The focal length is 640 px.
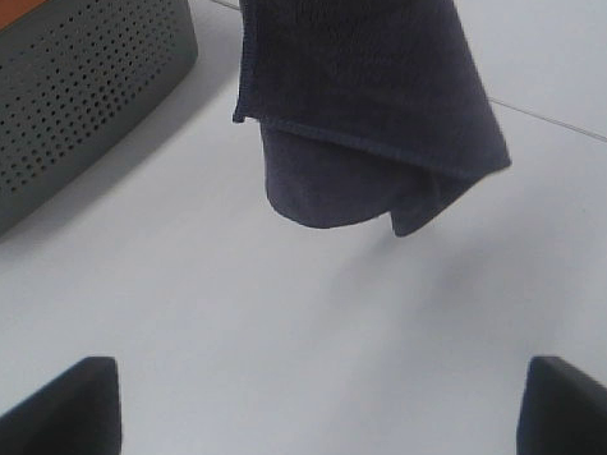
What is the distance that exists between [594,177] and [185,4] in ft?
1.405

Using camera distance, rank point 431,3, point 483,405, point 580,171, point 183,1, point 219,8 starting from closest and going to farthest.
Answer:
point 431,3 → point 483,405 → point 580,171 → point 183,1 → point 219,8

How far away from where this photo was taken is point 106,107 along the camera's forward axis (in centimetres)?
61.6

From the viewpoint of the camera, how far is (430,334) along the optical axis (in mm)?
488

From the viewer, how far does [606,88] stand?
25.47 inches

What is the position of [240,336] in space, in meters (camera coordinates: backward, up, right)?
(-0.501, -0.086, -0.049)

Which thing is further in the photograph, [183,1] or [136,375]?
[183,1]

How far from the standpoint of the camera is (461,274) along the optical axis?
52.0 centimetres

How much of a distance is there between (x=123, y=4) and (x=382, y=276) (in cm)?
33.0

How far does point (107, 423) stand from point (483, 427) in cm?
37.6

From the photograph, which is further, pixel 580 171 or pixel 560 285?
pixel 580 171

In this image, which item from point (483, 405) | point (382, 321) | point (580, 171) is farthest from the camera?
point (580, 171)

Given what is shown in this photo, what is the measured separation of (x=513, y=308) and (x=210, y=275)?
248 mm

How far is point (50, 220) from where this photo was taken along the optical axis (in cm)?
59.7

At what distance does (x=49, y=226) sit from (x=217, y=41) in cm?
30.0

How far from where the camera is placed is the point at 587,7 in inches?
29.04

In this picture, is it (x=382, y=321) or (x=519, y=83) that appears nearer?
(x=382, y=321)

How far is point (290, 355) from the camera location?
487 millimetres

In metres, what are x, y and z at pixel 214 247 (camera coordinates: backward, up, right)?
(-0.560, -0.017, -0.078)

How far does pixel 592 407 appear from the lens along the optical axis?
3.75 inches

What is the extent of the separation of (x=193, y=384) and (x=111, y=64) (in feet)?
0.998

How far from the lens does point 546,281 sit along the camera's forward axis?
0.509 meters

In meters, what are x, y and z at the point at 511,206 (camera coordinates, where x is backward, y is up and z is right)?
(-0.561, 0.019, 0.184)
